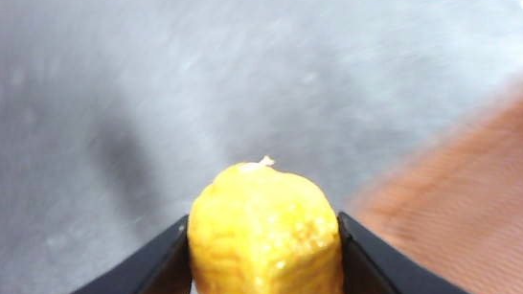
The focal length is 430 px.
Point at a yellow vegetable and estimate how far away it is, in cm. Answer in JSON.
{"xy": [263, 237], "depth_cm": 10.1}
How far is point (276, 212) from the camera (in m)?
0.105
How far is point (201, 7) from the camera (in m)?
0.526
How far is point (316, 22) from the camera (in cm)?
59.2
